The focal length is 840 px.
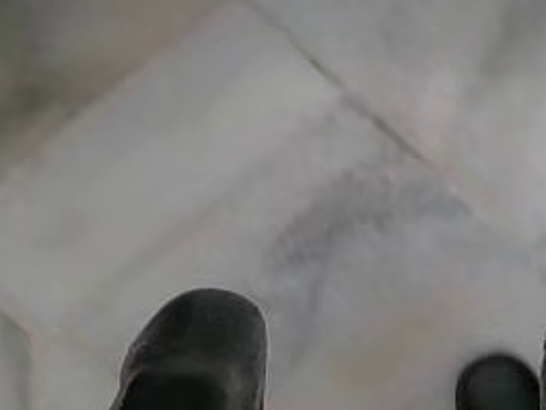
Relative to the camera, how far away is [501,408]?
59.9cm

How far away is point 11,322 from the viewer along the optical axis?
0.676 metres

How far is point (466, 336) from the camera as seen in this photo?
634 millimetres

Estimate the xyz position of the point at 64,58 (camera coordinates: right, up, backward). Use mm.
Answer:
(-160, 112, -672)

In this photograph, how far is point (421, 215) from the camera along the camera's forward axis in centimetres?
64.2

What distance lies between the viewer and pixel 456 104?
643mm

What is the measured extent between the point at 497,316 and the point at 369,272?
10.4 cm

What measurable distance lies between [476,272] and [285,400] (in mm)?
177

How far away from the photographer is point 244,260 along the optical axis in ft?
2.107

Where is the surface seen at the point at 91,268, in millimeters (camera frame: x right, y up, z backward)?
(-140, -51, -665)

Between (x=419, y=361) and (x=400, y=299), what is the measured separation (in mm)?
50

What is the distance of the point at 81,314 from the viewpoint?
0.666 meters

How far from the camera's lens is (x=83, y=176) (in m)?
0.667

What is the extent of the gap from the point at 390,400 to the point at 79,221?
279 millimetres

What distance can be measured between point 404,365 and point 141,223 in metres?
0.232

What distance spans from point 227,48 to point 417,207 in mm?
189

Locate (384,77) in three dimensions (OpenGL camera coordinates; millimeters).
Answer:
(87, 98, -651)

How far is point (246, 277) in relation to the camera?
0.642 meters
